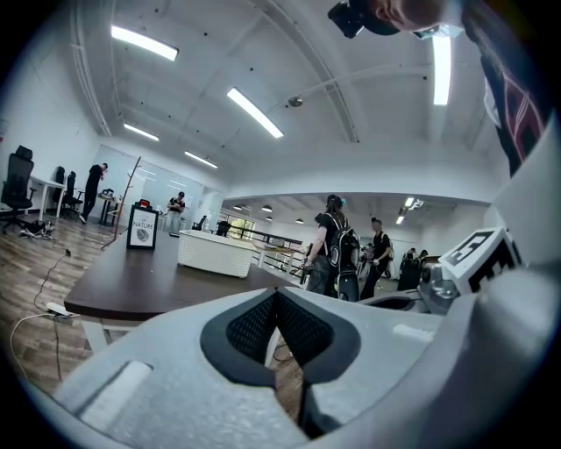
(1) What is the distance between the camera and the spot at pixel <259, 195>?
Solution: approximately 4284 mm
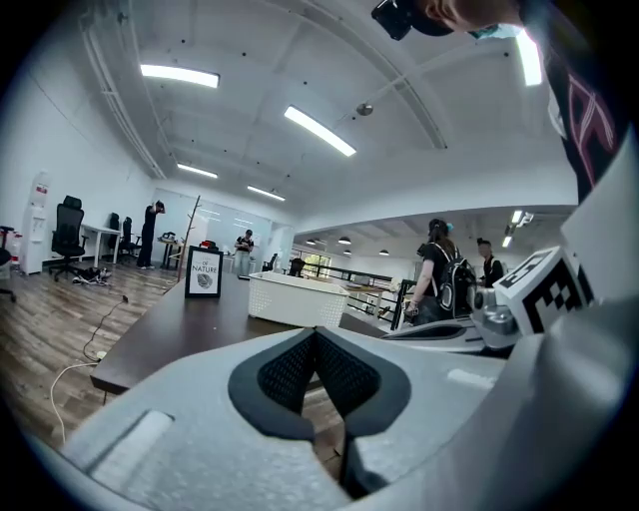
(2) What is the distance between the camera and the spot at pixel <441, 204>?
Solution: approximately 2089 mm
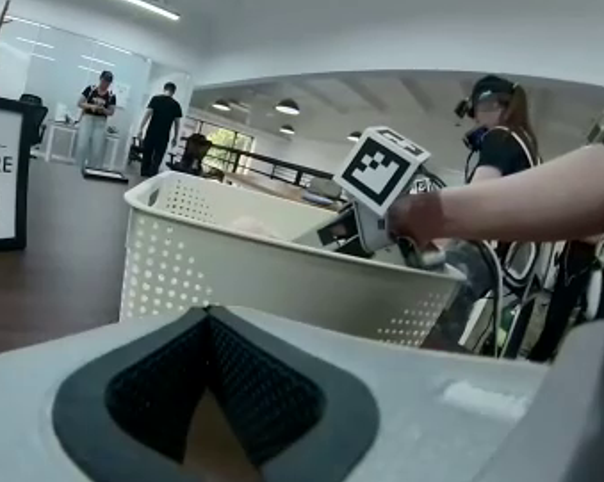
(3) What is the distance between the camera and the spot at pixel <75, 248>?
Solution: approximately 312 mm
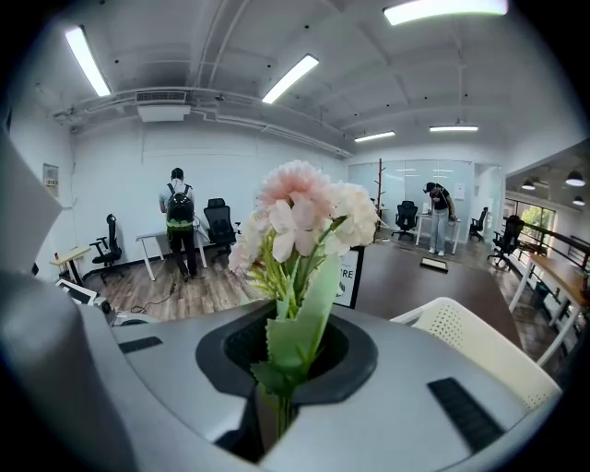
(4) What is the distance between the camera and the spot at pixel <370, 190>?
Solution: approximately 4510 mm
